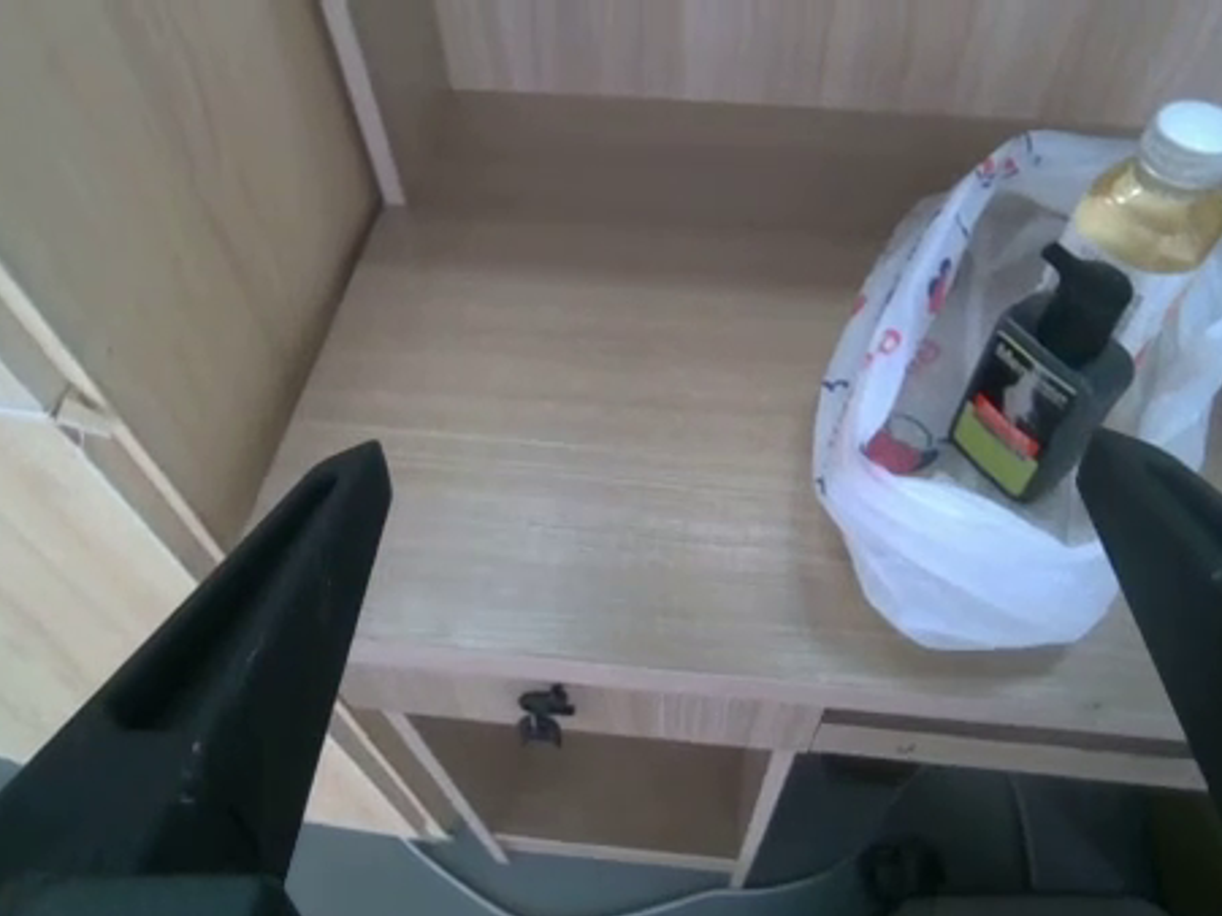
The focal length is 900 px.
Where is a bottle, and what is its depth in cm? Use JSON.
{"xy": [1055, 369], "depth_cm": 40.2}
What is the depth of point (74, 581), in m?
0.508
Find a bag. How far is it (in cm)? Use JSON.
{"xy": [982, 567], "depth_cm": 36.7}
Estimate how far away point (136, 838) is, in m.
0.071
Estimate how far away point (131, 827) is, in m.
0.072
